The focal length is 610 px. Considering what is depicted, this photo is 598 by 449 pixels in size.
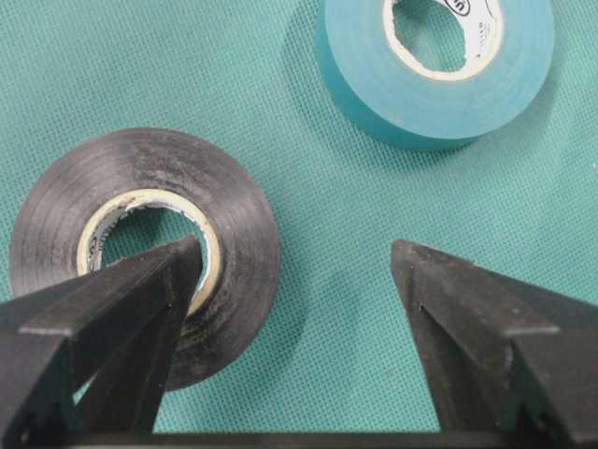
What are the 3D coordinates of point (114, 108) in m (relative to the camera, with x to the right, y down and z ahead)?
(-0.052, -0.037, 0.176)

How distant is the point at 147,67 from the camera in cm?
17.9

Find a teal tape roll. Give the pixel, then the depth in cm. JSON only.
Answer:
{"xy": [420, 117], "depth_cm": 17.1}

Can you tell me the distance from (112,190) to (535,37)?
0.422 ft

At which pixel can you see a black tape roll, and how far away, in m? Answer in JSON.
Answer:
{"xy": [238, 234], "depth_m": 0.163}

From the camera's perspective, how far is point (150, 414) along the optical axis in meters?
0.124

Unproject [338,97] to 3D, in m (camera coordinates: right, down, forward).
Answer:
(0.013, -0.041, 0.182)

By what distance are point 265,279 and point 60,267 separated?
5.3 cm

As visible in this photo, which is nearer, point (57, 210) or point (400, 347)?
point (57, 210)

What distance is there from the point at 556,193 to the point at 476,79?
0.050 meters

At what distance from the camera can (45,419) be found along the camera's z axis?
0.081m

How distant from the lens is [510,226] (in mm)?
194

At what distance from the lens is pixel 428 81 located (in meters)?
0.171

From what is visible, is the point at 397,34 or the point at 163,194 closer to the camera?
the point at 163,194

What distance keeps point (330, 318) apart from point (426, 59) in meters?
0.086

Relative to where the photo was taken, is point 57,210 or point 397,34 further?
point 397,34

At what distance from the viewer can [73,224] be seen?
0.155 metres

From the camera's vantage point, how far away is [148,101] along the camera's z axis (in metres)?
0.178

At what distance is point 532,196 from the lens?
0.196m
